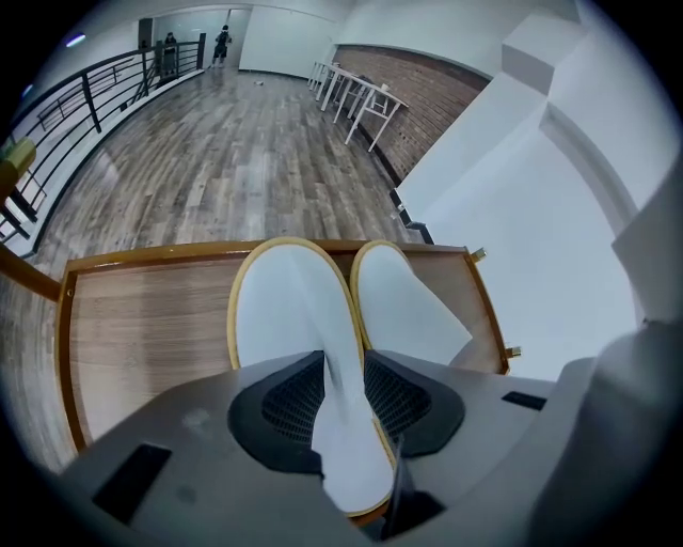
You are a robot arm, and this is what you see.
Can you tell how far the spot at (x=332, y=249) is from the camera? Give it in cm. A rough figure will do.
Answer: Depth: 17 cm.
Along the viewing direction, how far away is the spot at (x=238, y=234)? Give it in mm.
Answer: The camera is 793 mm from the spot at (x=238, y=234).
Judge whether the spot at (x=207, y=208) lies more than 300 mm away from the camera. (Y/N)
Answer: Y.
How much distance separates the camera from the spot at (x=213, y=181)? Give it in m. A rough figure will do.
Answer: About 0.84 m.
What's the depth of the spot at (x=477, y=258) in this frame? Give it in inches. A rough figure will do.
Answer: Roughly 12 in from the viewpoint.
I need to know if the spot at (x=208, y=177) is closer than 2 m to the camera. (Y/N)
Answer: Y.
